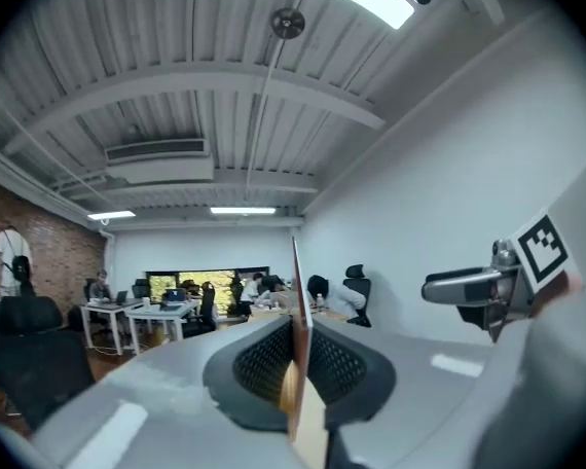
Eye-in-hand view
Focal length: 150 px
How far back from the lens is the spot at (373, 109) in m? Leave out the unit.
1.35
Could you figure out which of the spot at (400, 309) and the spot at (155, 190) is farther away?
spot at (155, 190)
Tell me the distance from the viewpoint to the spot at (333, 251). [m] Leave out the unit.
2.63
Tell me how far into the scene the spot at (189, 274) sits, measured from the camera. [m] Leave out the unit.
3.43
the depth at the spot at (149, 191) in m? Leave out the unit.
2.41
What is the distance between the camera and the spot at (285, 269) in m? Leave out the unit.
4.16
